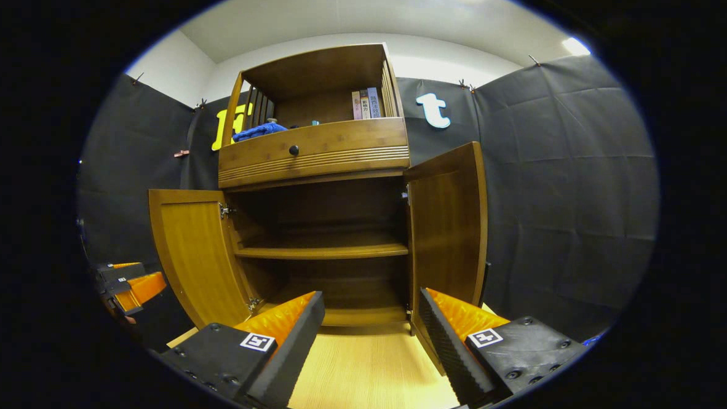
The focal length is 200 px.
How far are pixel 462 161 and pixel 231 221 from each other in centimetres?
63.5

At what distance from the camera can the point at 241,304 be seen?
1.540 ft

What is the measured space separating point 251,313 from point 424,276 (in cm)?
58.9

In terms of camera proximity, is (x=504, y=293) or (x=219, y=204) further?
(x=504, y=293)

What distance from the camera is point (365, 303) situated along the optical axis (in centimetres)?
64.0

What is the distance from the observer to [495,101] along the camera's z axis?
836 mm

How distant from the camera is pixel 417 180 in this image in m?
0.390

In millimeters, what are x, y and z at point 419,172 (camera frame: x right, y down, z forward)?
(109, -71, 370)

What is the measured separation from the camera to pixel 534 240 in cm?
68.0

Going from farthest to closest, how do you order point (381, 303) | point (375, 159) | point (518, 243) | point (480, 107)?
point (480, 107) → point (518, 243) → point (381, 303) → point (375, 159)

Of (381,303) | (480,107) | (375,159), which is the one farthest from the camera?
(480,107)

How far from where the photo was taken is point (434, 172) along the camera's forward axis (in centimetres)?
30.4

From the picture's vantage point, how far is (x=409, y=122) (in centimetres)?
100.5

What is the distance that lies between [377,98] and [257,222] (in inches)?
28.75

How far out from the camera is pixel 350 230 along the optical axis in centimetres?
80.9

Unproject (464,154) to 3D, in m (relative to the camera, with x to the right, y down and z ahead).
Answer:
(0.123, -0.069, 0.210)

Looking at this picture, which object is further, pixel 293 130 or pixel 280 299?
pixel 280 299

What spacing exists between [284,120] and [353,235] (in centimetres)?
69.6

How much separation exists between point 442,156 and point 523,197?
857mm

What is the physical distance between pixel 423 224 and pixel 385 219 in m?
0.456

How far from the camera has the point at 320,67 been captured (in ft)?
1.941

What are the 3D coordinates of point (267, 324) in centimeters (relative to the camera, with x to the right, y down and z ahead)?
(-5.8, 8.2, 8.7)
